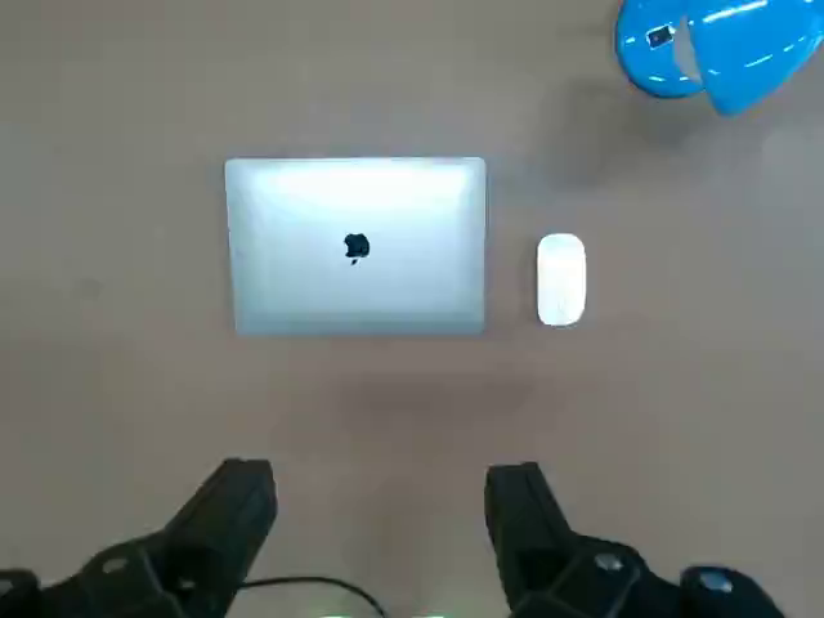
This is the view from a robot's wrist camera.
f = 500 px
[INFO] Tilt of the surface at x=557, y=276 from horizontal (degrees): 2°
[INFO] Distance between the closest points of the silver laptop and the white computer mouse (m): 0.062 m
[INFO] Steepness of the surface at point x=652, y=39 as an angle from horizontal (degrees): 17°
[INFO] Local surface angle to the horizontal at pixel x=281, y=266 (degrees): 2°
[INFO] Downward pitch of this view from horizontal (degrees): 81°
